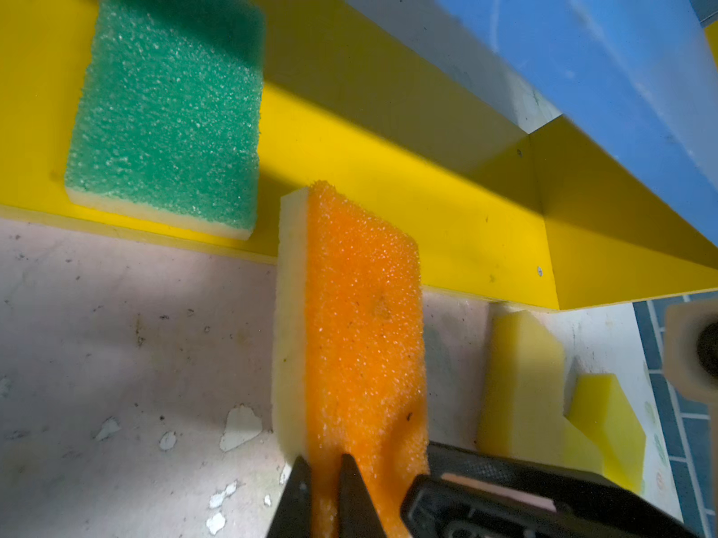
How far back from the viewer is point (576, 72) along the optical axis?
0.231ft

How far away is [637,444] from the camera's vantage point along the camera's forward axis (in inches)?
13.44

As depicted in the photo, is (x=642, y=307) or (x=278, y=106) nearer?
(x=278, y=106)

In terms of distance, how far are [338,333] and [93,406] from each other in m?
0.105

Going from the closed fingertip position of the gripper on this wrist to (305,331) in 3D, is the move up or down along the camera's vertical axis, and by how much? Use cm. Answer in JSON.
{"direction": "up", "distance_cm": 4.0}

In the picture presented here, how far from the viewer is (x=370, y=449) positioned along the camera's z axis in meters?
0.096

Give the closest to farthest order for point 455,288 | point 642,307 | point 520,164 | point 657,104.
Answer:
point 657,104, point 455,288, point 520,164, point 642,307

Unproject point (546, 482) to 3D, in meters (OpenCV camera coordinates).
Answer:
(0.080, 0.086, 0.134)

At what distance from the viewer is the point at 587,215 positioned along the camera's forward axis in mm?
336

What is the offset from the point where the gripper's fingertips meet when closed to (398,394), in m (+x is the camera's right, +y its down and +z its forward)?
(0.026, -0.014, 0.023)

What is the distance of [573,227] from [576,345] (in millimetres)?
135

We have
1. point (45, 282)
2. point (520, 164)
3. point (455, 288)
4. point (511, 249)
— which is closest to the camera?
point (45, 282)

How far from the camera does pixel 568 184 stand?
1.153 feet

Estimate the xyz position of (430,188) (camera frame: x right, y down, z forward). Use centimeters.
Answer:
(5.5, -5.9, 25.7)

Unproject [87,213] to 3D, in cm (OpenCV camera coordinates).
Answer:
(-10.9, -2.1, 11.1)

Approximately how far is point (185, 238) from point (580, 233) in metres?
0.365

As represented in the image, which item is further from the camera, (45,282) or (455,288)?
(455,288)

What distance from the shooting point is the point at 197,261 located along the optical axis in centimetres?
14.4

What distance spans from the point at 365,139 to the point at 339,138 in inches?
0.96

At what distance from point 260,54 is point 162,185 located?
0.086 meters

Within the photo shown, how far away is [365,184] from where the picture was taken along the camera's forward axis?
0.210m

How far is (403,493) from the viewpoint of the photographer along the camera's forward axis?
0.107 m

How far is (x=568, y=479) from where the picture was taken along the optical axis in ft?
0.430

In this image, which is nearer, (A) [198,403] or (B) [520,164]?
(A) [198,403]

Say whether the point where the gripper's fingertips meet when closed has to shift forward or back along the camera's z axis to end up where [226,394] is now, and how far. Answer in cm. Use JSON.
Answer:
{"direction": "forward", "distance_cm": 4.9}

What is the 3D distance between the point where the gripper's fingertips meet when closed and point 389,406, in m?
0.031

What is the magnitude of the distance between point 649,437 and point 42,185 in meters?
0.688
